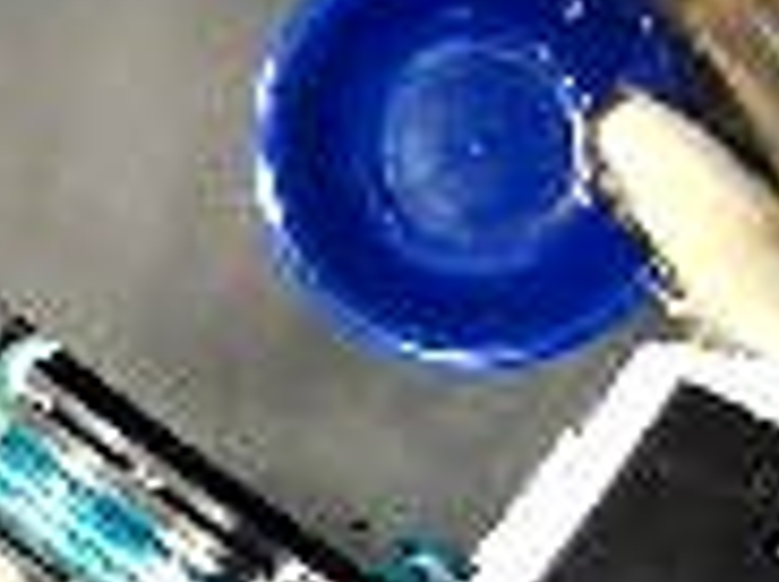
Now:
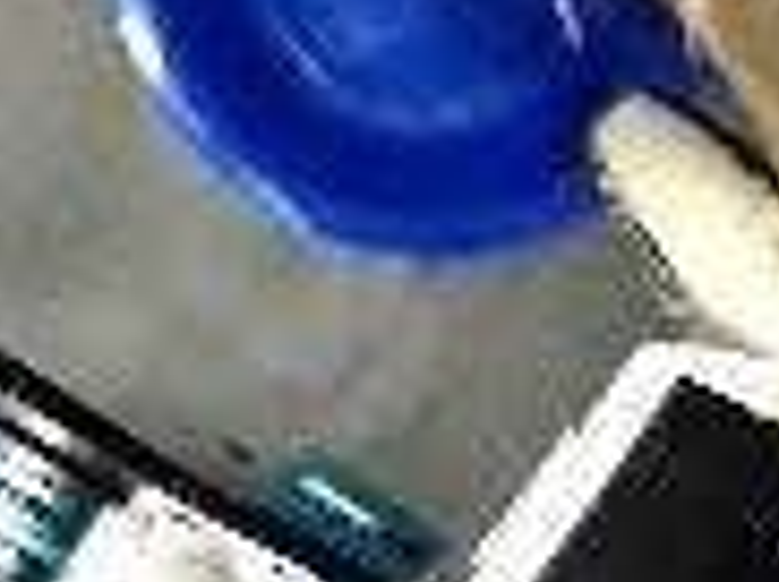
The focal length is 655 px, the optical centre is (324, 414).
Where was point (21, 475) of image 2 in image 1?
[185, 544]
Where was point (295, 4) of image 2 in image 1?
[405, 143]
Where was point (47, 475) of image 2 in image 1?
[208, 545]
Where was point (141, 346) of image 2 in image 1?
[293, 424]
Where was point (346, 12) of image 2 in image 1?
[448, 149]
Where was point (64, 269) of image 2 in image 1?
[233, 361]
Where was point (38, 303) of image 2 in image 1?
[212, 387]
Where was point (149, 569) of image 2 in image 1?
out of view
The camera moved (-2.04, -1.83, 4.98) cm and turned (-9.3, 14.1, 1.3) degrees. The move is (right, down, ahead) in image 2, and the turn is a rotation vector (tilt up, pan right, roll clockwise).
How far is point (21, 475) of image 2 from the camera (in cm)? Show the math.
Same point in image 1: (185, 544)
Lens distortion: too large to triangulate
Depth: about 38.4 cm
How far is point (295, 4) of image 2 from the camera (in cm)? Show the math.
Same point in image 1: (405, 143)
Lens distortion: too large to triangulate
Depth: about 18.5 cm
